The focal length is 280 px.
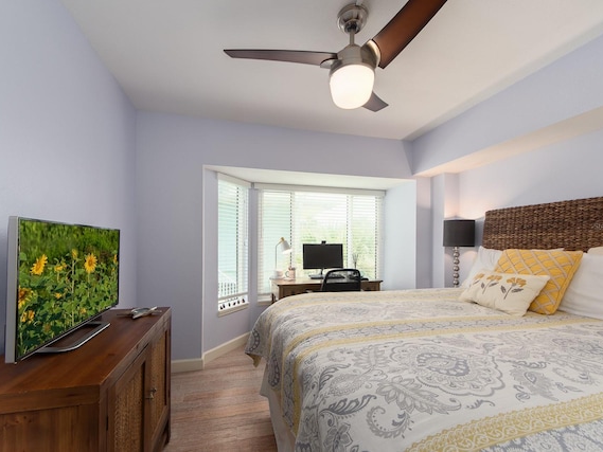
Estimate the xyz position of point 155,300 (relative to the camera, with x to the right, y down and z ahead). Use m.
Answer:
(-1.40, 0.71, 2.59)

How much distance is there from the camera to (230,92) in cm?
232

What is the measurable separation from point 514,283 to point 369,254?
8.05 feet

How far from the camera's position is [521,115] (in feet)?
7.11

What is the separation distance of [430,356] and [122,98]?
2.78 metres

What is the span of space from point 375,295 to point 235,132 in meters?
2.10

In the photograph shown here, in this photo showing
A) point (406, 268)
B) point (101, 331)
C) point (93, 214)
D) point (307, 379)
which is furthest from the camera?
point (406, 268)

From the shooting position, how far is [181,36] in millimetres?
1678

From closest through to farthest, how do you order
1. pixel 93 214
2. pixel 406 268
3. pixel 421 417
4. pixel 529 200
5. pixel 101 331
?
pixel 421 417
pixel 101 331
pixel 93 214
pixel 529 200
pixel 406 268

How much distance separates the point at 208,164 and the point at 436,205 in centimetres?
271

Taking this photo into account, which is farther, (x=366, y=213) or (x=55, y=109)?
(x=366, y=213)

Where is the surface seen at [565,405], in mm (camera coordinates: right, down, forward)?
(675, 462, 726)

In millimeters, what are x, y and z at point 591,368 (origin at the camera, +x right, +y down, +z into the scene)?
(965, 477, 945)

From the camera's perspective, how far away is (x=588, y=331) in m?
1.34

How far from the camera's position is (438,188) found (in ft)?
11.1

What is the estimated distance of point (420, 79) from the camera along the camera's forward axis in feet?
7.08

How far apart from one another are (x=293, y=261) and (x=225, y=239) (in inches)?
41.5

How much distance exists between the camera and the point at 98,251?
1.37 meters

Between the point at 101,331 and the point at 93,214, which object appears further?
the point at 93,214

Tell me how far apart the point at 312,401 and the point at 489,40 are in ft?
7.24

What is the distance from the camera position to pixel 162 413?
159 centimetres

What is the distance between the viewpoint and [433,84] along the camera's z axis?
2.21 m
